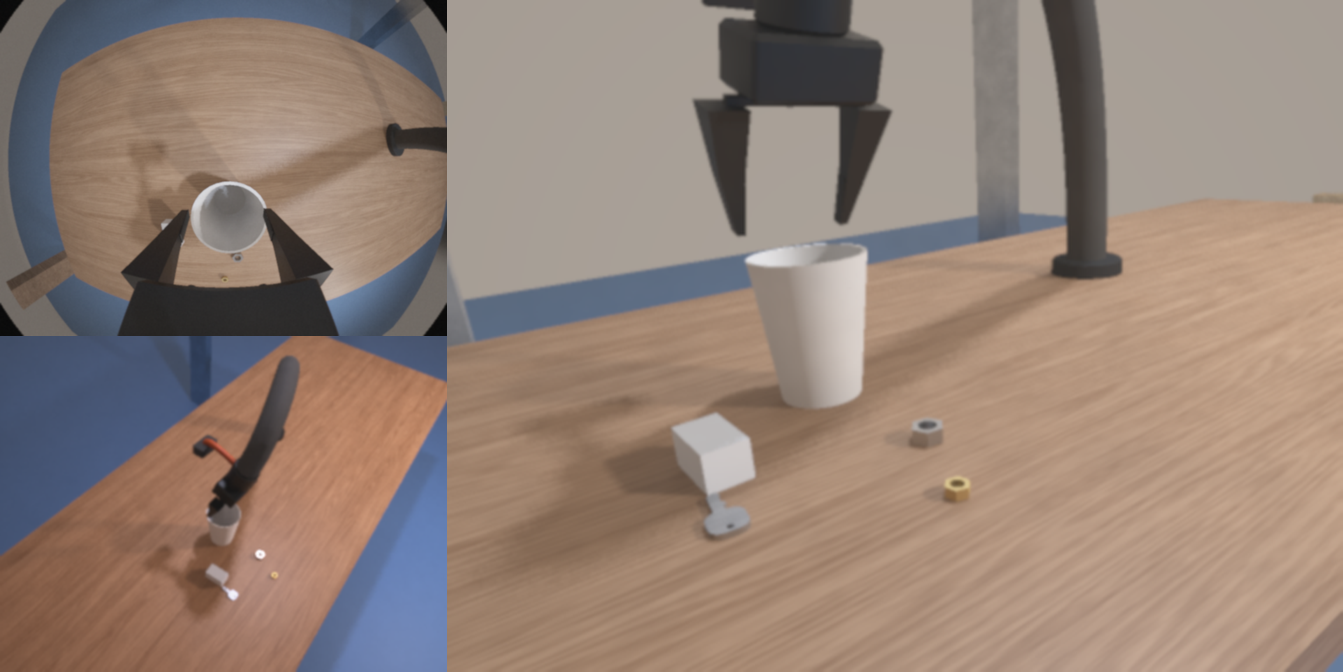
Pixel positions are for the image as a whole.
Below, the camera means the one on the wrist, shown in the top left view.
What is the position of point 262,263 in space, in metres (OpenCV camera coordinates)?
(0.080, 0.198, 0.287)

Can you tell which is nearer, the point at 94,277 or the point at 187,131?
the point at 187,131

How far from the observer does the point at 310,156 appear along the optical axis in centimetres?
27.5

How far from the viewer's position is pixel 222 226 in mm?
235

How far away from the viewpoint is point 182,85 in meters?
0.280

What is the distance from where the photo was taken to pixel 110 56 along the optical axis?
284 mm

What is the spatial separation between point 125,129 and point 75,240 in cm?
38.9

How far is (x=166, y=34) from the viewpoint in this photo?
0.276 meters

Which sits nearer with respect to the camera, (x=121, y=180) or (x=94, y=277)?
(x=121, y=180)

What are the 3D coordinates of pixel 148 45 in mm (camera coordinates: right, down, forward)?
(-178, -290, 279)

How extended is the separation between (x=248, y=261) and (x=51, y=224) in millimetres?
2201

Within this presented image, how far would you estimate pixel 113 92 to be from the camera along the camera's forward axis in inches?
11.29

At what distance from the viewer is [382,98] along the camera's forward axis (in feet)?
0.845

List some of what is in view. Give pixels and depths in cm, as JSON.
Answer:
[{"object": "nut", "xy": [239, 259], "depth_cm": 28.3}, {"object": "cup", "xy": [228, 217], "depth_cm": 26.9}]

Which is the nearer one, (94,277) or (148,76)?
(148,76)

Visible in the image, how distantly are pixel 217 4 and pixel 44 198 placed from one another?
2.658 metres

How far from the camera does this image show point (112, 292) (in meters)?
0.312

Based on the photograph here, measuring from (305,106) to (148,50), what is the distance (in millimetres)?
369
